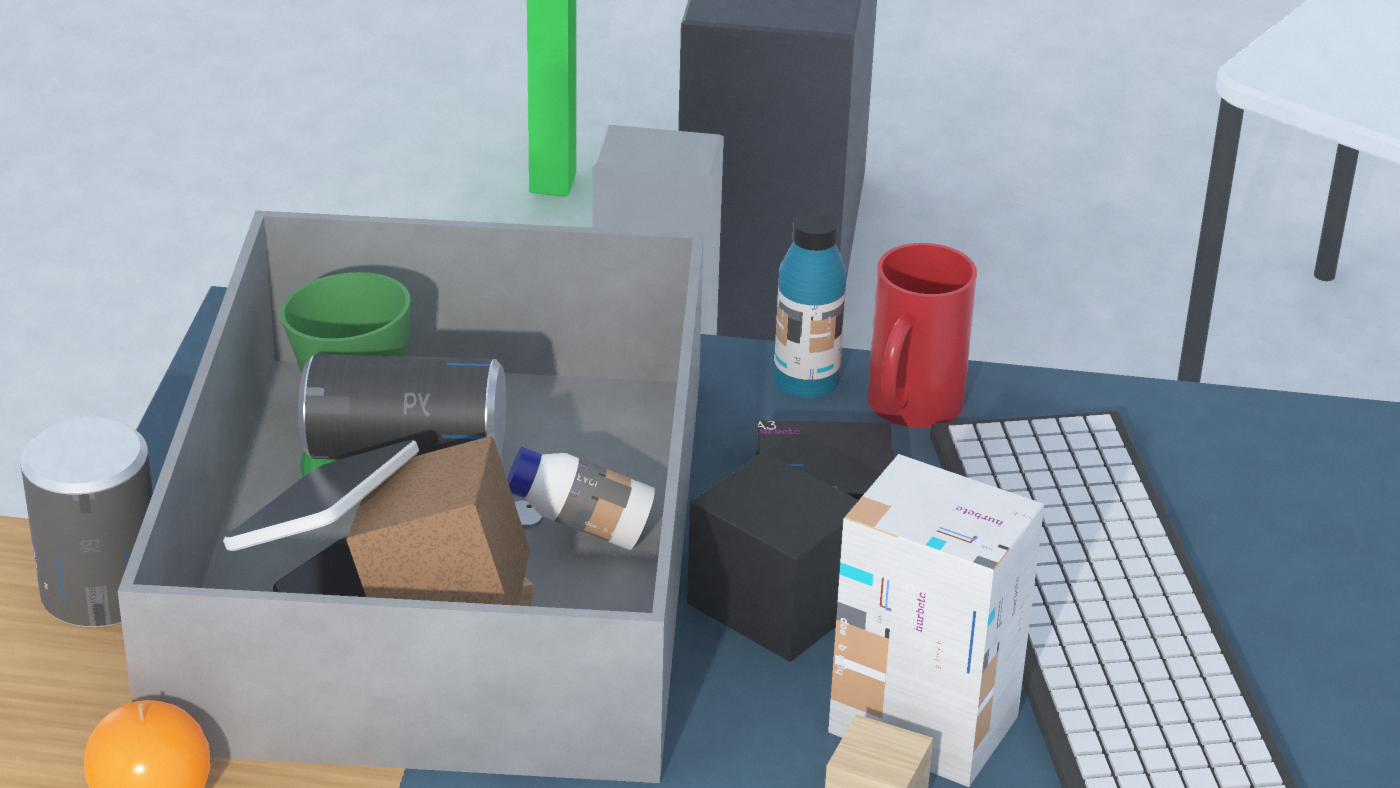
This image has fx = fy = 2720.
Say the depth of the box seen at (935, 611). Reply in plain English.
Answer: Somewhere near 1.50 m.
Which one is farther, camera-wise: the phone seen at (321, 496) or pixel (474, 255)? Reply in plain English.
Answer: Pixel (474, 255) is further away.
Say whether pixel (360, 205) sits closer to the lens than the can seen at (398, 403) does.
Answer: no
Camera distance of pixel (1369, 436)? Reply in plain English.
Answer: Approximately 1.85 m.
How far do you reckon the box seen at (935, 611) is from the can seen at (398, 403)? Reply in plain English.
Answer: Straight line: 0.38 m.
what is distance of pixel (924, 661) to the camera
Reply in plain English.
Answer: Estimated at 1.52 m.
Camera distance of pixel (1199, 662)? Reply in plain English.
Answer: About 1.62 m.
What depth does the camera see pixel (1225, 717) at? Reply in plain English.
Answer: Maybe 1.59 m.
